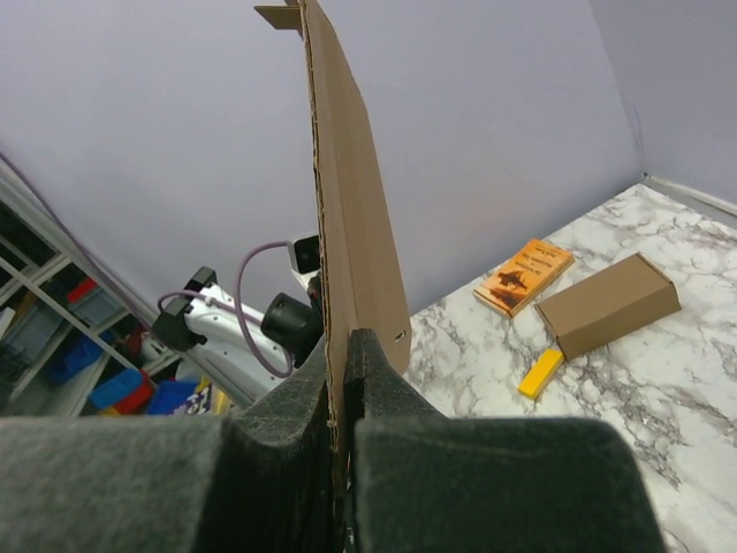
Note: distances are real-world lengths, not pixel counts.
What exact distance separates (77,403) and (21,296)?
0.669 meters

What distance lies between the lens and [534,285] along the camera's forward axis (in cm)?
84.5

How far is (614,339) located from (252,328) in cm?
53.8

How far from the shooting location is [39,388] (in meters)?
2.475

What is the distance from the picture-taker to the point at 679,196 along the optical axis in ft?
2.758

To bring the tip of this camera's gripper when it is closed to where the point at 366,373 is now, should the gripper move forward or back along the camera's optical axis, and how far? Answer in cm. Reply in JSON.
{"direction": "back", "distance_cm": 4.9}

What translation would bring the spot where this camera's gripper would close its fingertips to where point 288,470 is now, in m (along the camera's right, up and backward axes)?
(-0.002, -0.002, 0.102)

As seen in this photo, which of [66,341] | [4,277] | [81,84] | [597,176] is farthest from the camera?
[66,341]

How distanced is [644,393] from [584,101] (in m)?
0.568

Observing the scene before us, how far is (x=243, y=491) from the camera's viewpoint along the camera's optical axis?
36mm

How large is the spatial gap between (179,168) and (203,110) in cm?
11.7

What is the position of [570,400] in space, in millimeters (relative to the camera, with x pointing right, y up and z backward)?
(291, -177, -656)

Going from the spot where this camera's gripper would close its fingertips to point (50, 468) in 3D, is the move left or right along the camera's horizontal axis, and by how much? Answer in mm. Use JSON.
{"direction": "left", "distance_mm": 16}

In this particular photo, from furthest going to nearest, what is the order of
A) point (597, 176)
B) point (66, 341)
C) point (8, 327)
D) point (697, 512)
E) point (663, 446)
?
point (66, 341), point (8, 327), point (597, 176), point (663, 446), point (697, 512)

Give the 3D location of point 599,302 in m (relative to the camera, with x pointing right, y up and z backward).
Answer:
(0.351, -0.036, -0.692)

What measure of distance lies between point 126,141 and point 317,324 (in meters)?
0.534

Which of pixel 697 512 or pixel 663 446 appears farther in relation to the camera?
pixel 663 446

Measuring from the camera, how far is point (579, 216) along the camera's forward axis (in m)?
0.991

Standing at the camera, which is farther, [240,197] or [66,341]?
[66,341]

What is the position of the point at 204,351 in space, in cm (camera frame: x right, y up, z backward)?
(-25.4, -11.2, -69.0)

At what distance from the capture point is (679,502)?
0.497 m

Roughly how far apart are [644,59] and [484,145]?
0.296 m

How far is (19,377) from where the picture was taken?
2129mm

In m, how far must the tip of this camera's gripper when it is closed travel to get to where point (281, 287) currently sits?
0.861

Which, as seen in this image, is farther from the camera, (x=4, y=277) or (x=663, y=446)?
(x=4, y=277)

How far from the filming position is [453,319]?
0.930m

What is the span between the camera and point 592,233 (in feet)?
2.920
